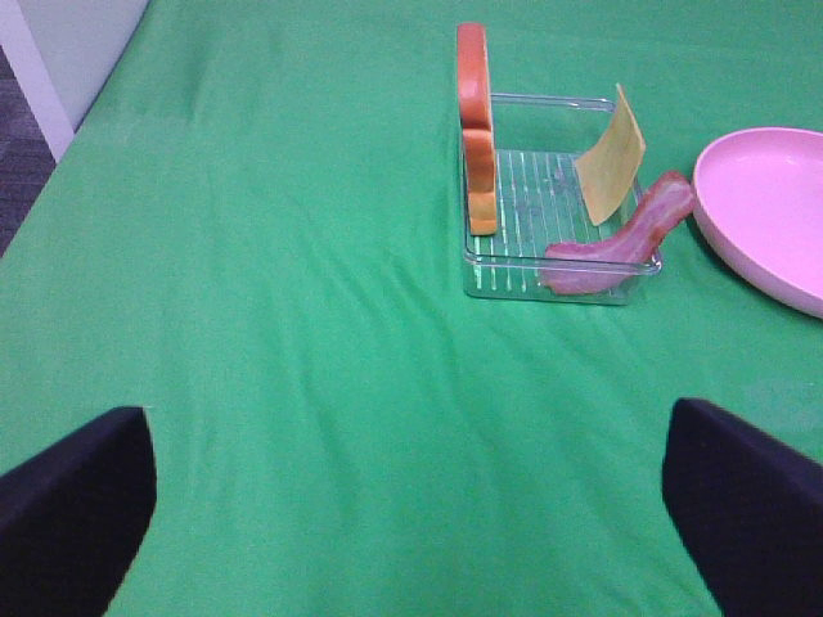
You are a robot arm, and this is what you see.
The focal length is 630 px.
How much do the fingers need to go left or right to get in line with the bacon at <666, 202>?
Options: right 178 millimetres | left 178 millimetres
-> right 178 millimetres
Estimate how much forward motion is left before the fingertips come level with the bacon at <666, 202>.
Options: 622 millimetres | 161 millimetres | 317 millimetres | 1221 millimetres
-> 317 millimetres
